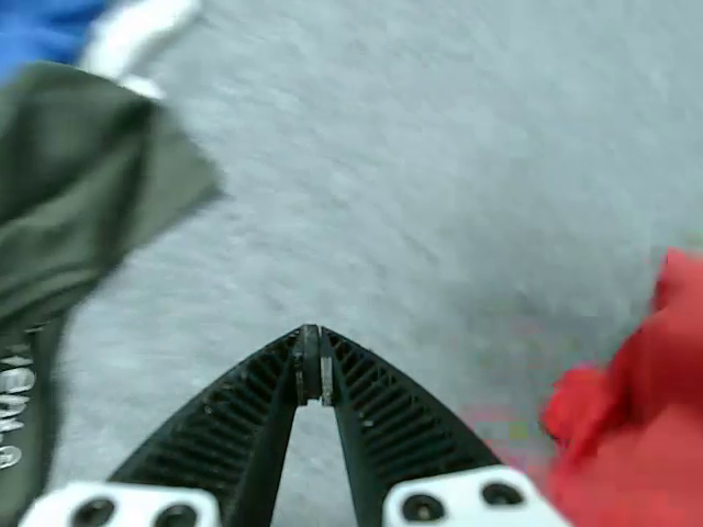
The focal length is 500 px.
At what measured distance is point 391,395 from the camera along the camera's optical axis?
4.05 inches

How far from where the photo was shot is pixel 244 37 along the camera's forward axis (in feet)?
1.124

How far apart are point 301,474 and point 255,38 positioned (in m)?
0.288

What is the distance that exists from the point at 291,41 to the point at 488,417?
28.8 centimetres

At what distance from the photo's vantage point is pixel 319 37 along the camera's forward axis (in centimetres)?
35.1

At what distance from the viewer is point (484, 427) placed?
331 millimetres

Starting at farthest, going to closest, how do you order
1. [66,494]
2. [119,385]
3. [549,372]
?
[549,372] → [119,385] → [66,494]

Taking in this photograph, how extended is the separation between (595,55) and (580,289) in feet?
0.597

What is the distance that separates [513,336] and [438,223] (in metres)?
0.092

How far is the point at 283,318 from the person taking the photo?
0.321 m

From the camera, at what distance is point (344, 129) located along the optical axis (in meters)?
0.345

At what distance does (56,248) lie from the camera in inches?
10.58

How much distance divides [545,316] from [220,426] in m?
0.304

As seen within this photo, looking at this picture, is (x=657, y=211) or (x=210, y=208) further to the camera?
(x=657, y=211)

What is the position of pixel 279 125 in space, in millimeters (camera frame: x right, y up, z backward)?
(-40, 89, -338)

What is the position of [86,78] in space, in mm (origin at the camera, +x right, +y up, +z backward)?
(-147, 104, -292)

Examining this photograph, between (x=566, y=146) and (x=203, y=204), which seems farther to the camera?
(x=566, y=146)

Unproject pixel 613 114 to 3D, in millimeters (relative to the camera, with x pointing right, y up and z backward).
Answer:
(208, 108, -380)

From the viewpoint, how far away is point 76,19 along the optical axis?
310 millimetres

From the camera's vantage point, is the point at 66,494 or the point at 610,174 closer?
the point at 66,494

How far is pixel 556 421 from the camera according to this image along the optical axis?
334 millimetres

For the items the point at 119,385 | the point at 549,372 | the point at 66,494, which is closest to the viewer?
the point at 66,494

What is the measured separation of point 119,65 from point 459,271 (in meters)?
0.258
